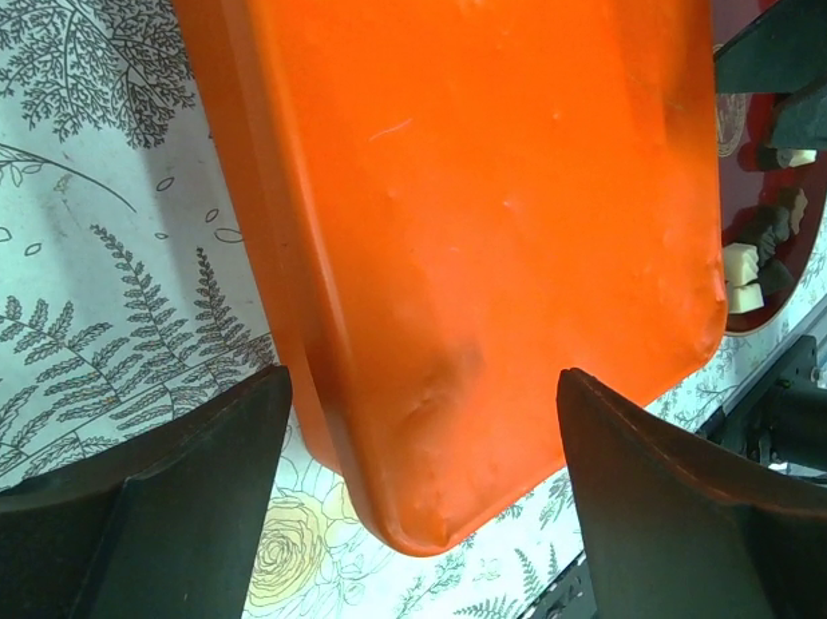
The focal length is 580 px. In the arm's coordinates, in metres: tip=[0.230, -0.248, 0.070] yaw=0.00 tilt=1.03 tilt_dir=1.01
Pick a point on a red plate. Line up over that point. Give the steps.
Red plate: pixel (754, 118)
Spot straight below the gripper: (423, 376)
Gap right in the image ≈ 0.346 m
Gap up in the image ≈ 0.134 m
Image right, in the arm's axes = (cos(yaw), sin(yaw)) = (cos(0.00), sin(0.00)) = (1.000, 0.000)
Image up, in the arm's axes = (-sin(yaw), cos(yaw)) = (0.000, 1.000)
Move = gap right · image right + gap up · image up = 0.346 · (1.000, 0.000) + 0.134 · (0.000, 1.000) = (0.346, 0.134) m
Goal = tip + move = (0.230, -0.248) + (0.346, 0.134) = (0.576, -0.114) m
Distance to move = √(0.346² + 0.134²) = 0.371 m
Lined up already (within 0.02 m)? 0.371 ≥ 0.02, so no
